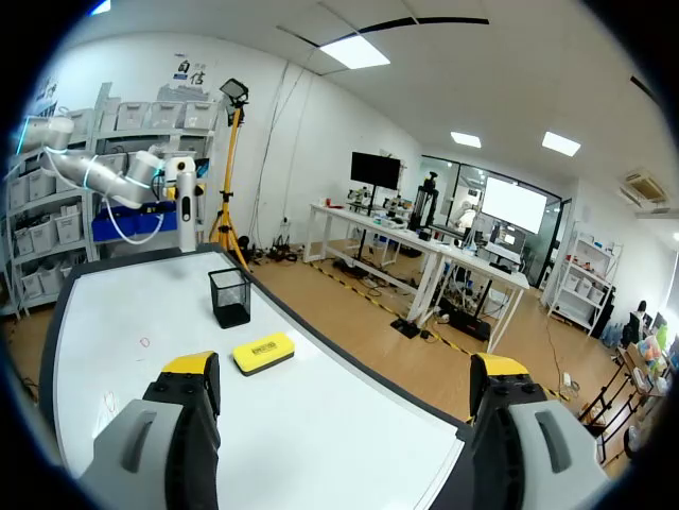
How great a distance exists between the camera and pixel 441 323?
2.03m

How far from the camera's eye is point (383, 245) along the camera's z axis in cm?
418.4

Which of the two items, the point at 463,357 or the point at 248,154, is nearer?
the point at 463,357

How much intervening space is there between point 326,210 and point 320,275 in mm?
738

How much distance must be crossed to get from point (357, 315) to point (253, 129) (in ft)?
7.71

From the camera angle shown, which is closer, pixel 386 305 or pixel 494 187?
pixel 494 187

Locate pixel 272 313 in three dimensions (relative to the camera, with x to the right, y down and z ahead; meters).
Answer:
(-0.166, 0.123, 0.483)

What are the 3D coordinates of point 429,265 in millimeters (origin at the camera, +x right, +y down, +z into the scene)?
(689, 40, 1743)

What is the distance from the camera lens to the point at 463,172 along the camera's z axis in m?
4.85

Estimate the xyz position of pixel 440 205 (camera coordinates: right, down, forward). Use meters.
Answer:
(2.529, -1.437, 5.408)

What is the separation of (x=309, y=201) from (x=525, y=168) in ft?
16.09

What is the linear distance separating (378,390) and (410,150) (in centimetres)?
556.7

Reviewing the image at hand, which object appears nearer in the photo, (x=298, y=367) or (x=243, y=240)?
(x=298, y=367)

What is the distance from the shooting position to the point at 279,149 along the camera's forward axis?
8.270 ft

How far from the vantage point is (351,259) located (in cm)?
271.6

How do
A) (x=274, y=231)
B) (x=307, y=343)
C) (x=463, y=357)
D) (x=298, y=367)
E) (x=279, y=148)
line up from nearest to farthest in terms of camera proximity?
1. (x=298, y=367)
2. (x=307, y=343)
3. (x=463, y=357)
4. (x=279, y=148)
5. (x=274, y=231)

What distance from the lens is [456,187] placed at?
5.04 m

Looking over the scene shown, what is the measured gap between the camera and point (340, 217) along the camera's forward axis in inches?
90.25

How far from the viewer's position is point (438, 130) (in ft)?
12.26

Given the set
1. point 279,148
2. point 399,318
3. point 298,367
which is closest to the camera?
point 298,367

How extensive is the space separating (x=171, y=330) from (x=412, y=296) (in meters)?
2.44

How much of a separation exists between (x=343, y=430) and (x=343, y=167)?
144.72 inches

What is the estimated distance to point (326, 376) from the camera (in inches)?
13.66
